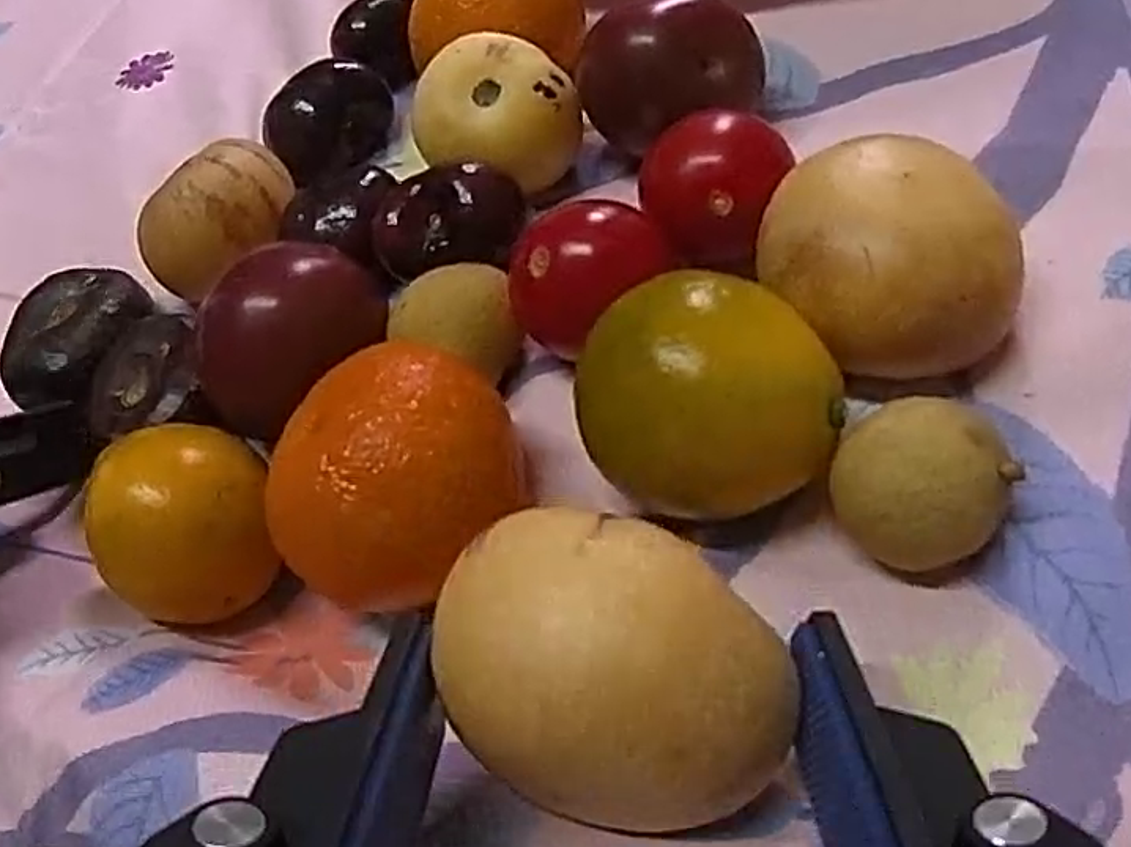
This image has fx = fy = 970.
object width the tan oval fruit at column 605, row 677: 4.5 cm
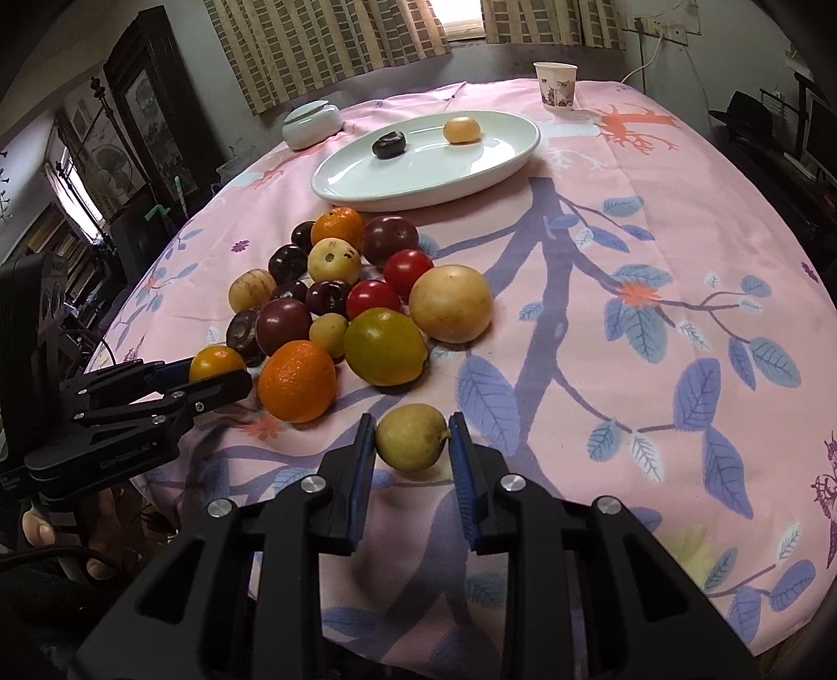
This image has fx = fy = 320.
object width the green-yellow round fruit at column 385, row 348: 4.1 cm
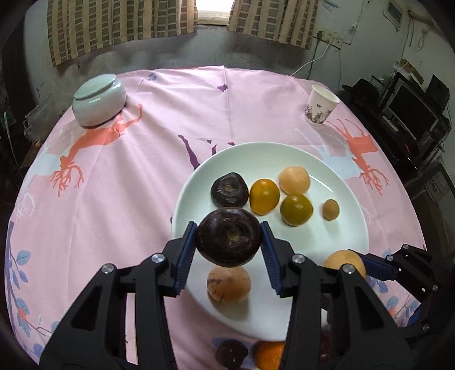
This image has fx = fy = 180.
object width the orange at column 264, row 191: 3.6 cm
